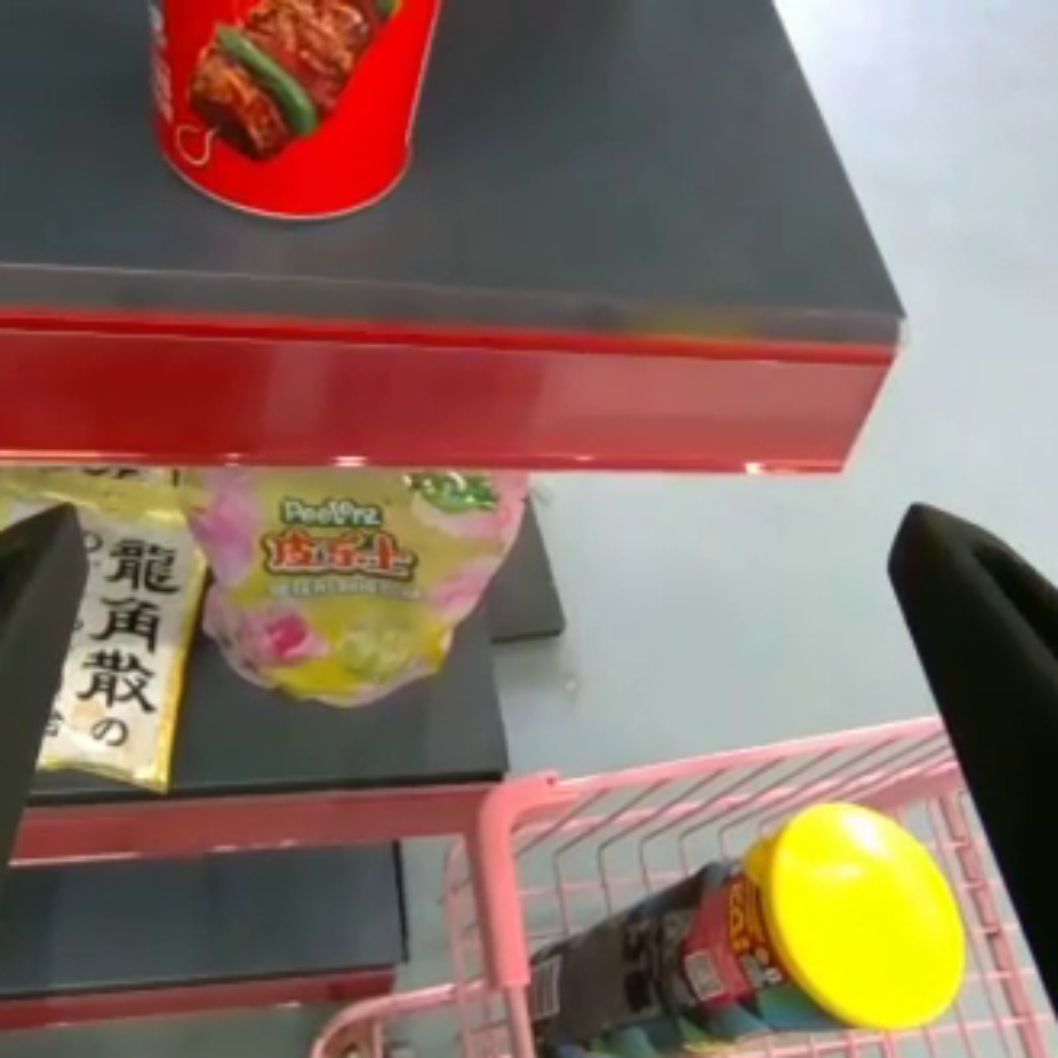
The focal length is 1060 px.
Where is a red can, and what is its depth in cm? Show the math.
Pixel: (287, 75)
Edge pixels: (159, 109), (413, 109)
Span in pixels = 413 - 159 = 254 px
True span: about 5.6 cm
Depth = focal length * true span / span in pixels = 1060 * 5.6 / 254 = 23.4 cm
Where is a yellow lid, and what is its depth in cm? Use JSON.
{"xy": [866, 921], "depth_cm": 32.2}
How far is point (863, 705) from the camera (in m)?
1.349
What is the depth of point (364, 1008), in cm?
91.2
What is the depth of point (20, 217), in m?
0.239
